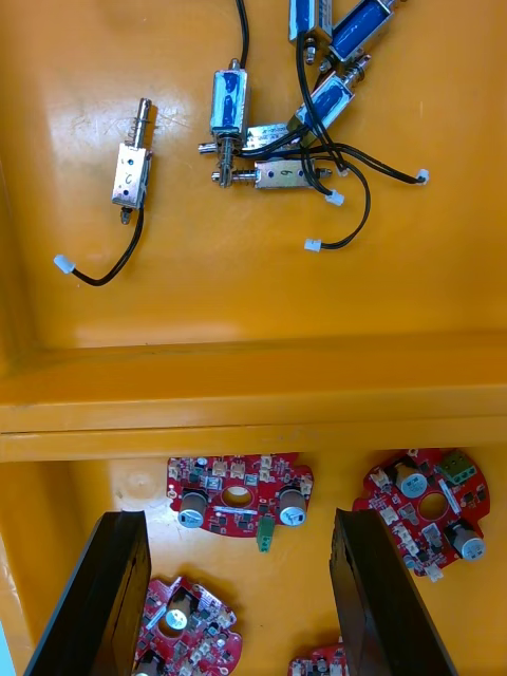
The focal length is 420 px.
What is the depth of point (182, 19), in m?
0.20
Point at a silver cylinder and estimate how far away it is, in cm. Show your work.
Pixel: (293, 508)
Edge pixels: (292, 489), (292, 526)
Size in the image = 526 - 489 = 37 px
Actual size ≈ 2.1 cm
Distance = focal length * actual size / size in the image = 420 * 2.1 / 37 = 23.8 cm
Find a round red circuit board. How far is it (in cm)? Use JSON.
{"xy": [423, 543], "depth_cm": 26.5}
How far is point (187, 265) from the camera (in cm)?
23.5
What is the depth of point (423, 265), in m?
0.23
